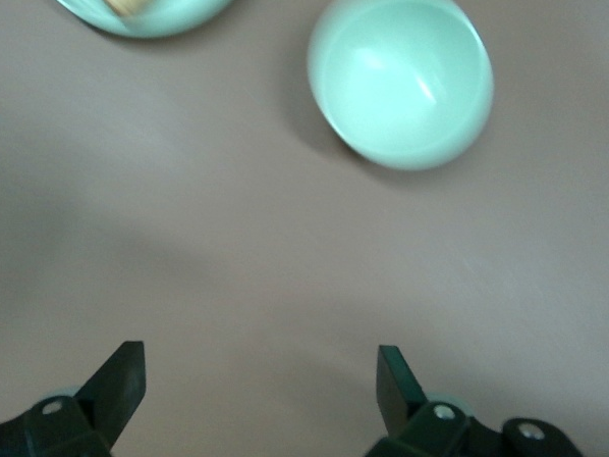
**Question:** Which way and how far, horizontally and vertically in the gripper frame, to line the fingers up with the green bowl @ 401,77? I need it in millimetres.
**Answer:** right: 109 / up: 166

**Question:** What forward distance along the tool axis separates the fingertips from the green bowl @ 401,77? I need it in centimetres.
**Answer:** 19.0

